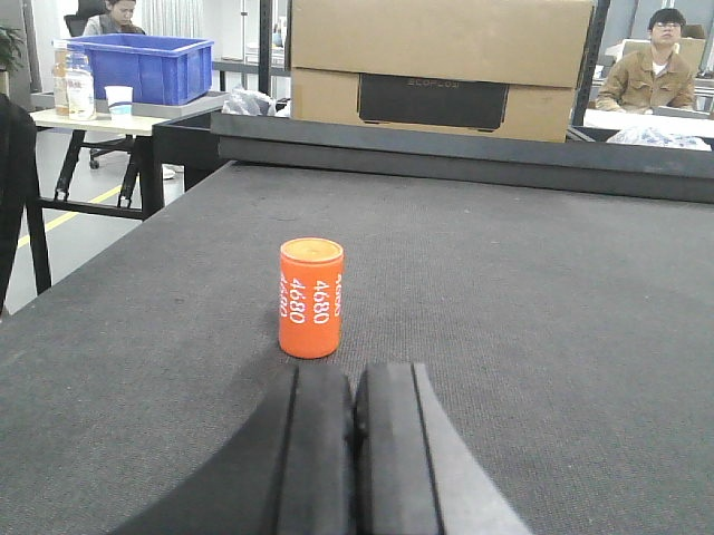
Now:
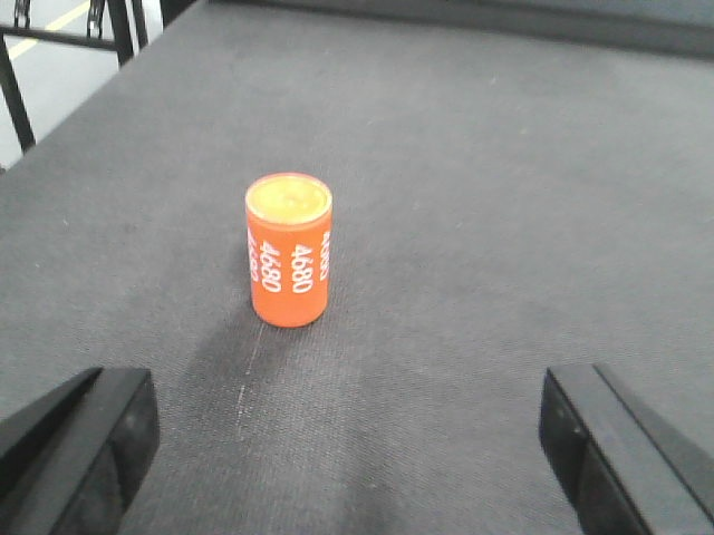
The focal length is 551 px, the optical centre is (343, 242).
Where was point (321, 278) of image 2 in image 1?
[335, 314]
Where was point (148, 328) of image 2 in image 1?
[198, 359]
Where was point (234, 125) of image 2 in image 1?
[259, 239]
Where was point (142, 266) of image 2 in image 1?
[190, 323]
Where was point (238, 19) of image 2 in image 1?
[258, 175]
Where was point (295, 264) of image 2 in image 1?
[316, 297]
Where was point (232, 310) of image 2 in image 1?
[263, 348]
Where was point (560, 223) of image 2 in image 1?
[525, 298]
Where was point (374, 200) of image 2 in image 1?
[373, 283]
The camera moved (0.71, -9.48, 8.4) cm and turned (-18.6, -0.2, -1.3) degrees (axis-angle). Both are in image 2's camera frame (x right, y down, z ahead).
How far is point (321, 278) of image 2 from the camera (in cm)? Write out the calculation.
In image 1: (335, 314)
Lens distortion: small
Corrected for the turn = (335, 314) rotated by (18.6, 0.2, 1.3) degrees = (337, 133)
Parallax in y = 133 - 278 = -145 px
Pixels from centre = 133 - 242 = -109 px
Depth = (focal length × move down - pixels from centre × move ahead) / parallax = (551 × (-9.48) - (-109) × 8.4) / (-145) = (-5223.48 - (-915.6)) / (-145) = -4307.88 / (-145) = 29.7 cm
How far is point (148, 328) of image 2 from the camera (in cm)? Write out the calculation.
In image 1: (198, 359)
Lens distortion: small
Corrected for the turn = (198, 359) rotated by (18.6, 0.2, 1.3) degrees = (202, 175)
Parallax in y = 175 - 328 = -153 px
Pixels from centre = 175 - 242 = -67 px
Depth = (focal length × move down - pixels from centre × move ahead) / parallax = (551 × (-9.48) - (-67) × 8.4) / (-153) = (-5223.48 - (-562.8)) / (-153) = -4660.68 / (-153) = 30.5 cm
